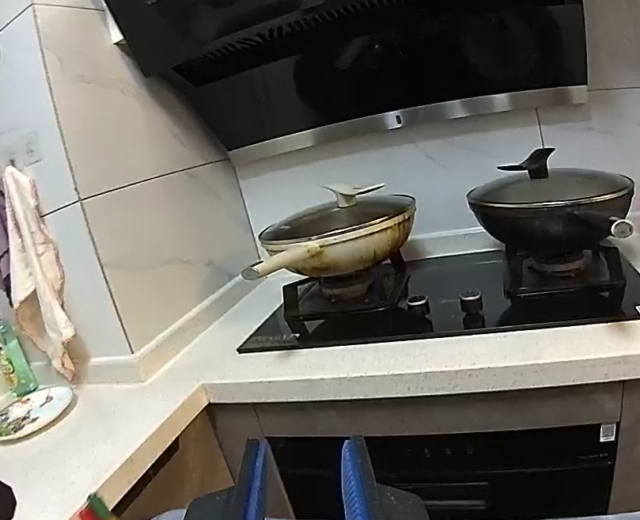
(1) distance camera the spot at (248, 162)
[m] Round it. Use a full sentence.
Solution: The spot at (248, 162) is at a depth of 1.31 m.
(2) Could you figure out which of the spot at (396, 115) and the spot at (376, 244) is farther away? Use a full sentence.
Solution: Out of the spot at (396, 115) and the spot at (376, 244), the one further from the camera is the spot at (396, 115).
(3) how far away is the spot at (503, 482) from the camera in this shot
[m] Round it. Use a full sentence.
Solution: The distance between the lens and the spot at (503, 482) is 0.70 m.
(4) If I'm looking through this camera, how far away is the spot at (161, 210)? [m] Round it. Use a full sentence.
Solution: Seen from the camera, the spot at (161, 210) lies at a depth of 1.01 m.
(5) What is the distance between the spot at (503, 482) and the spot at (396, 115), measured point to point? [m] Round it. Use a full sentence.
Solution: In the real scene, the spot at (503, 482) and the spot at (396, 115) are separated by 0.80 m, point to point.
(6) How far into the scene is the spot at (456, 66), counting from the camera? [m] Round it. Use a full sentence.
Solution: From the lens, the spot at (456, 66) is about 0.97 m away.
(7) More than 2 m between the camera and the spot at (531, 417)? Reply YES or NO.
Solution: NO.
